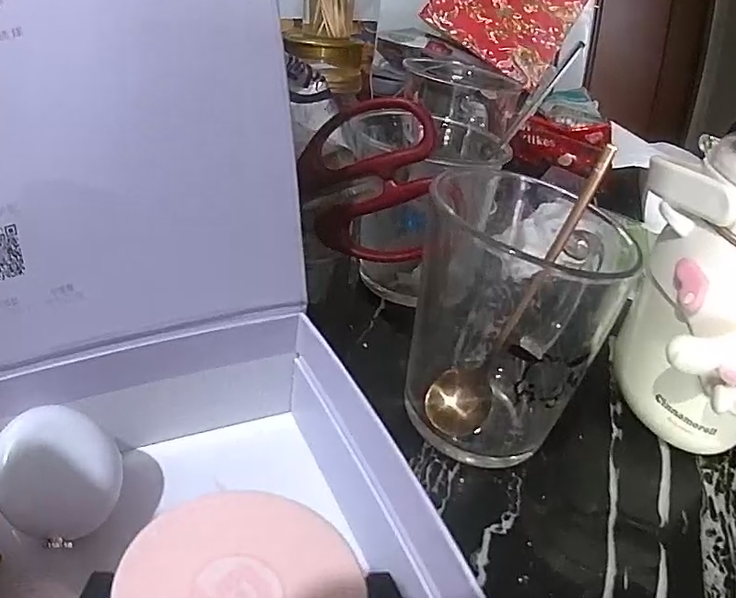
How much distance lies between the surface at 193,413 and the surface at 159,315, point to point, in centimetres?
5.0cm

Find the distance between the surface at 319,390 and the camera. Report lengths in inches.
8.6in

